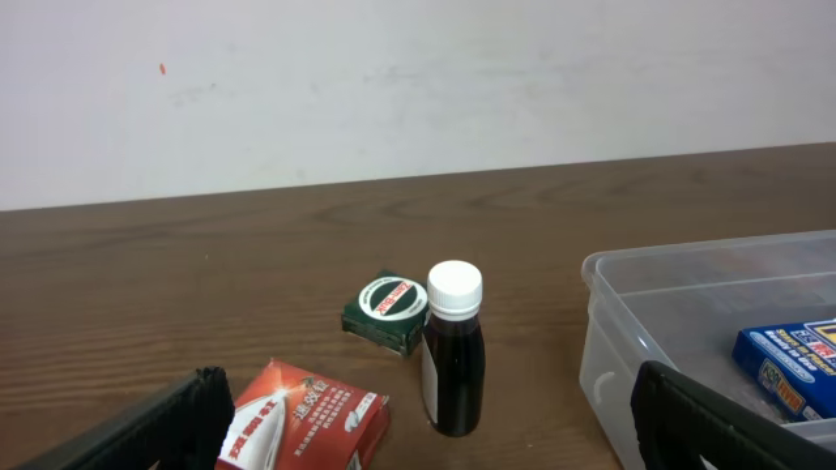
Jaw opening for the bottle? [cm] No need to be exact. Leave out the unit. Answer: 4
Hey, how wide's the white cap? [cm] No need to be exact. Leave out the unit. Answer: 3
farther from camera: the blue box at (785, 353) or the white cap? Answer: blue box
How far from the camera would you say the small green box at (384, 313) is? [cm] No need to be exact. Leave out the unit. Answer: 33
